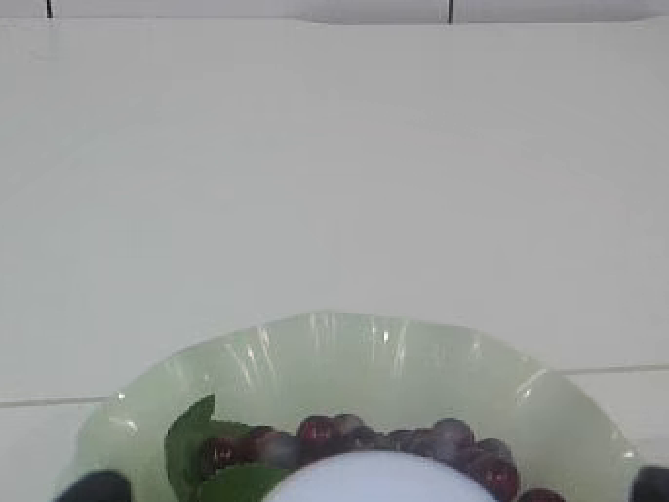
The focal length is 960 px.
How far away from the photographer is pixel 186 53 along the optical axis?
2.903 ft

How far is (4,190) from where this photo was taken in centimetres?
64.9

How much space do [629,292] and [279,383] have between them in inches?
9.47

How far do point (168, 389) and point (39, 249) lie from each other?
0.23m

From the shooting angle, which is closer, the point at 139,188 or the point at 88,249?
the point at 88,249

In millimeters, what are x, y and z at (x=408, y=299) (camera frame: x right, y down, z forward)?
(42, 28, 545)

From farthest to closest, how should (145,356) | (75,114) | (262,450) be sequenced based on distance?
(75,114), (145,356), (262,450)

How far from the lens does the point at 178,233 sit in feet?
1.99

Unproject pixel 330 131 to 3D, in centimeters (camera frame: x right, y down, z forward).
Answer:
(-0.3, -9.2, 74.3)

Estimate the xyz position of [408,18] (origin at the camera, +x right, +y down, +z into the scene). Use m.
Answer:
(0.076, -0.237, 0.990)

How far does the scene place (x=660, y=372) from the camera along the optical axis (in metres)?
0.49

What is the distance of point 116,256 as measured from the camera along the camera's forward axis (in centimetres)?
57.9

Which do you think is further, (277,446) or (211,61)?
(211,61)

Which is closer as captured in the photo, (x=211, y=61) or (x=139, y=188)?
(x=139, y=188)

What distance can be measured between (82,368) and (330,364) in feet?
0.46

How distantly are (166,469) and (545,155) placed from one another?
0.46 metres

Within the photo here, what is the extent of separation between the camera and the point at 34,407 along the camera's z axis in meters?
0.46

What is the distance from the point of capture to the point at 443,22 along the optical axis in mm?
995

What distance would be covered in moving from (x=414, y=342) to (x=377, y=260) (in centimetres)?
16.2

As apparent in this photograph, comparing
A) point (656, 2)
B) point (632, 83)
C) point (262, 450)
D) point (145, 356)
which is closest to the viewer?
point (262, 450)

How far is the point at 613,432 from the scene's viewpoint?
365 mm

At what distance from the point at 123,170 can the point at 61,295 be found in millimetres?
157

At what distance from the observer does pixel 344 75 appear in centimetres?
85.0
